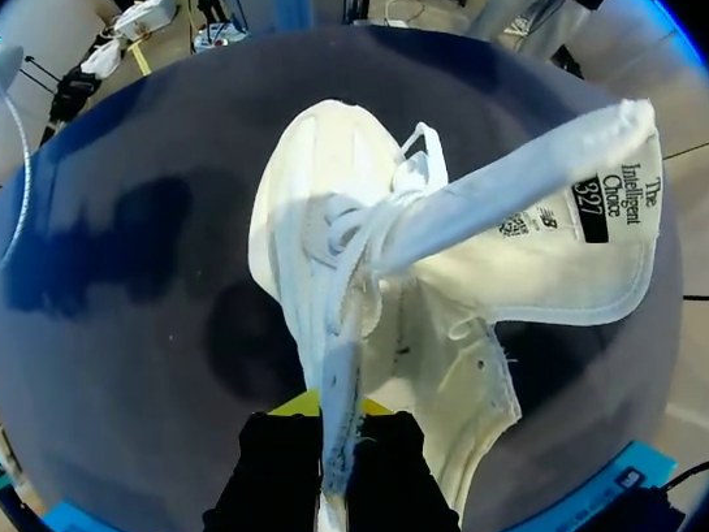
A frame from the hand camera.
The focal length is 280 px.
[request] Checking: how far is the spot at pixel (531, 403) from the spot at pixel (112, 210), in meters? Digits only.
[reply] 0.454
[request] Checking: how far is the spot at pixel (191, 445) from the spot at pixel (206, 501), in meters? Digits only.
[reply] 0.080
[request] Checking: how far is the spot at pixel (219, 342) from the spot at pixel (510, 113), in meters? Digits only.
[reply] 0.351
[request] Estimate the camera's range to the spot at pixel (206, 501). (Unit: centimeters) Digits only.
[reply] 17.3
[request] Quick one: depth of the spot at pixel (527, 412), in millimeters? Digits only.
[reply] 205
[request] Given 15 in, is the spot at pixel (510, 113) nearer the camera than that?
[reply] Yes
